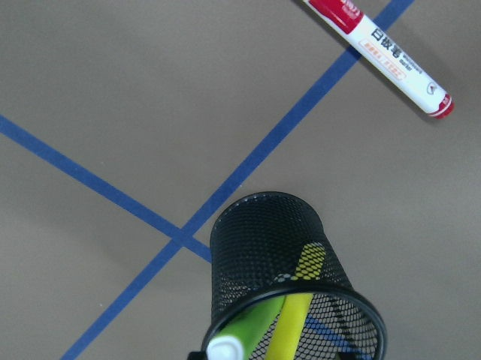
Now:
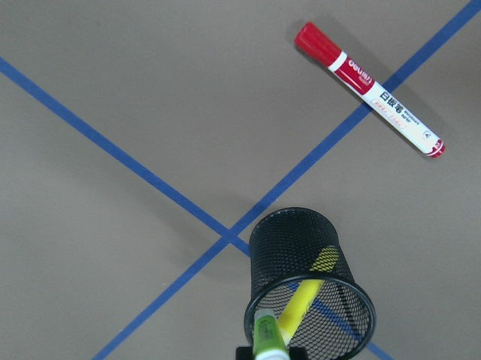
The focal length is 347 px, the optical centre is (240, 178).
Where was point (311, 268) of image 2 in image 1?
[294, 276]
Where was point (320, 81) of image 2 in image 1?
[289, 18]
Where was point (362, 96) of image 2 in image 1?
[347, 36]
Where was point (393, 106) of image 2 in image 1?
[389, 49]
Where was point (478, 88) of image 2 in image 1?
out of view
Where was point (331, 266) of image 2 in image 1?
[321, 269]
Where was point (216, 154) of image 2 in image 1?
[155, 127]
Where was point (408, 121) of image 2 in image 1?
[408, 68]
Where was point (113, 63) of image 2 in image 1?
out of view
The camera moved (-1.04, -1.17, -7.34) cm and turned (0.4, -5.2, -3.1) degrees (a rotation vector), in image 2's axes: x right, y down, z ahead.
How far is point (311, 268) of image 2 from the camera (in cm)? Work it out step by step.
In image 1: (294, 276)
Lens distortion: small
With the camera's turn undone = (294, 276) rotated by (-0.4, 5.2, 3.1) degrees = (321, 284)
Shift in y = 284 − 268 = 16 px
Pixels from centre = 284 − 178 = 106 px
Depth = (focal length × move down − pixels from centre × move ahead) / shift = (347 × (-1.17) − 106 × (-7.34)) / 16 = (-405.99 − (-778.04)) / 16 = 372.05 / 16 = 23.3 cm
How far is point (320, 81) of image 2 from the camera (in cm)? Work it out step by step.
In image 1: (289, 18)
Lens distortion: small
With the camera's turn undone = (289, 18) rotated by (-0.4, 5.2, 3.1) degrees = (330, 22)
Shift in y = 22 − 81 = -59 px
Pixels from centre = 22 − 178 = -156 px
Depth = (focal length × move down − pixels from centre × move ahead) / shift = (347 × (-1.17) − (-156) × (-7.34)) / (-59) = (-405.99 − 1145.04) / (-59) = -1551.03 / (-59) = 26.3 cm
